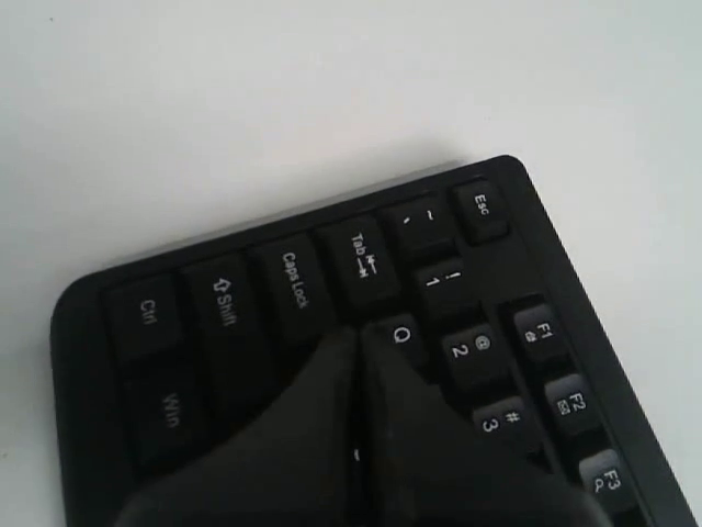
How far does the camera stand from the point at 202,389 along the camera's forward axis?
5.24 inches

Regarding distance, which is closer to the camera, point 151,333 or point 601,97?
point 151,333

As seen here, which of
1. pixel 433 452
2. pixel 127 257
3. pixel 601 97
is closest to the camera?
pixel 433 452

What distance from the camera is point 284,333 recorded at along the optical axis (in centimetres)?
13.8

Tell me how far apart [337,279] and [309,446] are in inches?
3.10

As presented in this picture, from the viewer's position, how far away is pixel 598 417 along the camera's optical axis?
13.8cm

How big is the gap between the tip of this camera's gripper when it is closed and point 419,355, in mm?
25

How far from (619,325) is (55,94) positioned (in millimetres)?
190

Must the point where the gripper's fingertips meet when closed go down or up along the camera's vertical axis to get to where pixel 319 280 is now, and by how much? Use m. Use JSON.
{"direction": "up", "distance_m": 0.023}

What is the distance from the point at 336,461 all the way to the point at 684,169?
17.9 cm

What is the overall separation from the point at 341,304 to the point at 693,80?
0.530 ft

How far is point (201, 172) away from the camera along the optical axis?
0.17 metres

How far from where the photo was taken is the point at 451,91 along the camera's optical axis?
7.47 inches

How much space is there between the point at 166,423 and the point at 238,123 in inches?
3.74

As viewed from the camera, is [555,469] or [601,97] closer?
[555,469]

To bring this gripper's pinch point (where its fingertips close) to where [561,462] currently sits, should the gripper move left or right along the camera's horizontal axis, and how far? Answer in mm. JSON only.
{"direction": "right", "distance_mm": 50}

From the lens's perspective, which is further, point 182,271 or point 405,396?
point 182,271

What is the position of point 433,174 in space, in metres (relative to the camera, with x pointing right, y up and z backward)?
(0.028, 0.022, -0.178)

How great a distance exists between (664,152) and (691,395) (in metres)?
0.08

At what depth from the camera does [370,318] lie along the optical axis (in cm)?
14.2

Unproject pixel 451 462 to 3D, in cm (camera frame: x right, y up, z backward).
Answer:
(1.2, -2.6, -6.3)

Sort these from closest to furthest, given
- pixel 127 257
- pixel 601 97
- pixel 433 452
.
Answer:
pixel 433 452 < pixel 127 257 < pixel 601 97

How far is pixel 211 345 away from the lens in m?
0.14

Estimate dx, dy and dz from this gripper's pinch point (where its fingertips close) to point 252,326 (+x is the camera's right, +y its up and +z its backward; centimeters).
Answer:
(-2.6, 1.2, -1.8)

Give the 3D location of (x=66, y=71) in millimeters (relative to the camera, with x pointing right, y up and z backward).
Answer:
(-92, 55, -177)

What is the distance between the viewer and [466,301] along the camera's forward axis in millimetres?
145

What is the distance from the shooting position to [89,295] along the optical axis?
0.14 meters
